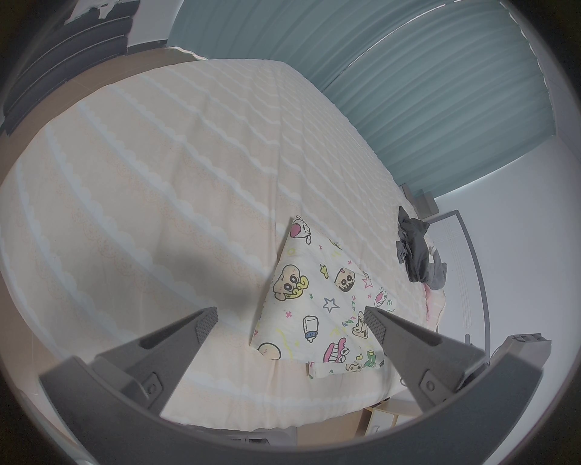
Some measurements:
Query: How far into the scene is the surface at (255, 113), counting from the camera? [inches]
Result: Around 12.6in.
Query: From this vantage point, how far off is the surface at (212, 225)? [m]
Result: Around 0.187m.
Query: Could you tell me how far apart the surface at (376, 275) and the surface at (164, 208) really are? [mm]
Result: Around 493mm.
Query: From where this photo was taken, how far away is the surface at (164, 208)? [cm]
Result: Around 15.4cm.
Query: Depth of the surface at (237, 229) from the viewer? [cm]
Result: Around 20.6cm.
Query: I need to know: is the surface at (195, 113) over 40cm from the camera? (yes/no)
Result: No.
